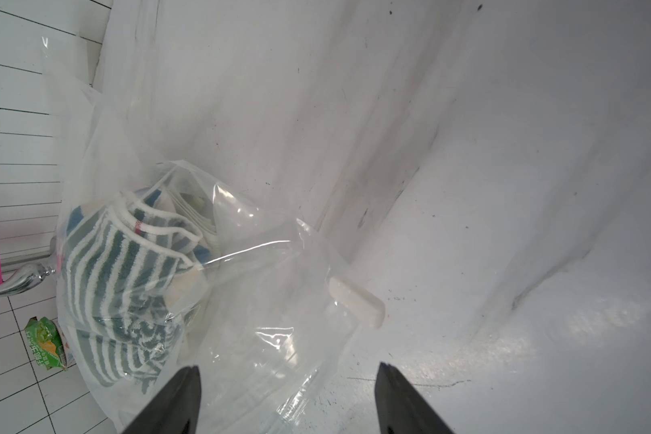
Could you estimate how far the white slider clip located at 357,301 is from the fingertips of the gripper? (Unit: inches) Tell me briefly.
Answer: I estimate 5.9 inches.
